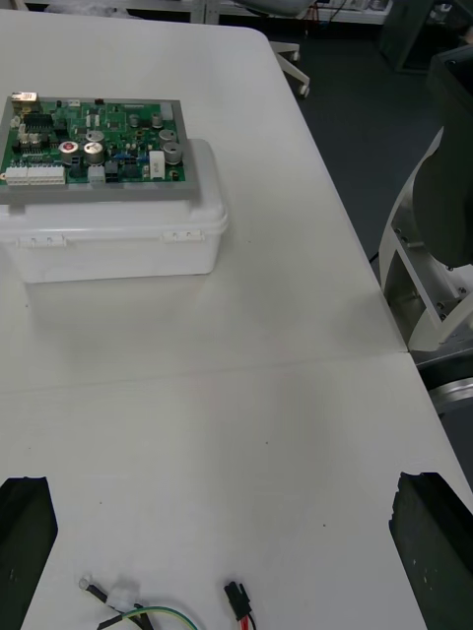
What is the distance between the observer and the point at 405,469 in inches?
16.17

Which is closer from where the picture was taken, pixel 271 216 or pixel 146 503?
pixel 146 503

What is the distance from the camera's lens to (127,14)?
2230 mm

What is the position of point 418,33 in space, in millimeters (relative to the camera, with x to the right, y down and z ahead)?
(1196, -1813, 2471)

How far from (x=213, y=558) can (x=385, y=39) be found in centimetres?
338.3

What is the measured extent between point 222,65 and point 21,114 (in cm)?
58.9

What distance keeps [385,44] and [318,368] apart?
3.15 meters

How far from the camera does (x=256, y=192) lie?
2.053 feet

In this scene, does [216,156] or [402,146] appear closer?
[216,156]

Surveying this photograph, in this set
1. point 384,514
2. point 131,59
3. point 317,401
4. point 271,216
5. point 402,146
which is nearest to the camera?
point 384,514

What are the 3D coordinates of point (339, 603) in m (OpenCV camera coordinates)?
(0.093, 0.256, 0.336)

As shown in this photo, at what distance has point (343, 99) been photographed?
7.648 ft

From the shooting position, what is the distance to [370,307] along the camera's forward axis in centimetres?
52.6

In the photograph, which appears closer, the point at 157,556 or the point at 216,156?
the point at 157,556

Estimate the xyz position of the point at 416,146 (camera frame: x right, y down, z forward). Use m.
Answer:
(1.031, -0.946, 2.158)

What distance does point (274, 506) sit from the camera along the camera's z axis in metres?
0.37

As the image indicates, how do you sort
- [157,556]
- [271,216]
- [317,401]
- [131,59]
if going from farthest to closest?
[131,59], [271,216], [317,401], [157,556]

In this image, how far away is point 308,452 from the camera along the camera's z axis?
0.41 meters

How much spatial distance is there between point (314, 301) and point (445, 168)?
23.3 centimetres

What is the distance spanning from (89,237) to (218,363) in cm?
19.7

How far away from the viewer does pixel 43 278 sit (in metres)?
0.46

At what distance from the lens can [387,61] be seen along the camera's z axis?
2725 mm

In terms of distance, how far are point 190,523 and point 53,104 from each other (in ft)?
1.53
